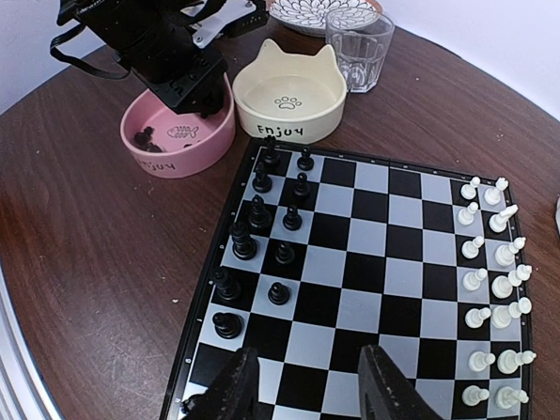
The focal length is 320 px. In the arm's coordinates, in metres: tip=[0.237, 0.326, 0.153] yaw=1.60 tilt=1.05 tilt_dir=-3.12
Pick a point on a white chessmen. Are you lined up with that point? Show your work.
White chessmen: at (503, 314)
Where the gripper would land if lowered vertically: (307, 381)
Offset right in the picture ~ 0.157 m
Offset up in the picture ~ 0.033 m
Picture right, in the arm's axes = (cos(yaw), sin(yaw)) = (cos(1.60), sin(1.60)) = (-0.029, 1.000)
Picture up, in the arm's axes = (-sin(yaw), cos(yaw)) = (-1.000, -0.029)
Move = offset right * picture right + offset up * picture up = 0.157 * (-0.029, 1.000) + 0.033 * (-1.000, -0.029) = (-0.038, 0.156) m
Goal = tip + move = (0.237, 0.326) + (-0.038, 0.156) = (0.199, 0.482) m
Length of the move = sqrt((-0.038)**2 + 0.156**2) = 0.161 m
Lined up (within 0.02 m)? 0.161 >= 0.02, so no
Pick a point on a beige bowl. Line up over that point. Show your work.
Beige bowl: at (290, 95)
Where the gripper would land if lowered vertically: (307, 381)
Offset right in the picture ~ -0.016 m
Offset up in the picture ~ 0.303 m
Picture right, in the arm's axes = (cos(yaw), sin(yaw)) = (cos(1.60), sin(1.60)) = (-0.029, 1.000)
Picture up, in the arm's axes = (-sin(yaw), cos(yaw)) = (-1.000, -0.029)
Move = offset right * picture right + offset up * picture up = -0.016 * (-0.029, 1.000) + 0.303 * (-1.000, -0.029) = (-0.303, -0.025) m
Goal = tip + move = (0.237, 0.326) + (-0.303, -0.025) = (-0.066, 0.301) m
Length of the move = sqrt((-0.303)**2 + (-0.025)**2) = 0.304 m
Lined up before the move (within 0.02 m)? 0.304 >= 0.02, so no
